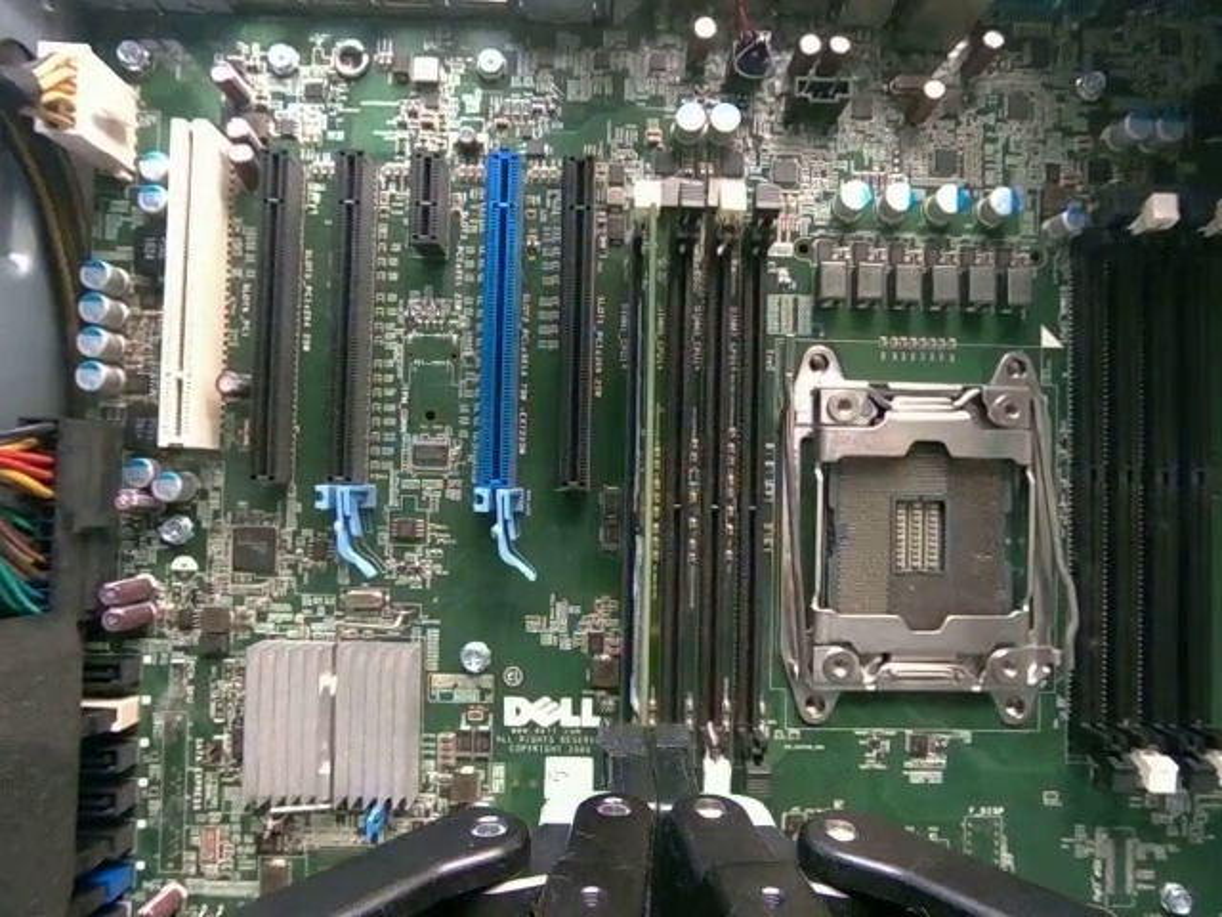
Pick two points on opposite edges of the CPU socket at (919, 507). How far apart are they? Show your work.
Actual span ≈ 8.4 cm
Edge pixels: (919, 384), (919, 690)
Span in pixels = 690 − 384 = 306 px
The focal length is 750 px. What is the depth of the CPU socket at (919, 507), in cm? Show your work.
Distance from the camera = focal length × actual span / span in pixels = 750 × 8.4 / 306 = 20.6 cm
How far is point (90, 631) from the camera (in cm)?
20.3
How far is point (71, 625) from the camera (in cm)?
17.9
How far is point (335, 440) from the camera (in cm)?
19.8
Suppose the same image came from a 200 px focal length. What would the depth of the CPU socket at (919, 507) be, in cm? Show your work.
Distance from the camera = focal length × actual span / span in pixels = 200 × 8.4 / 306 = 5.5 cm
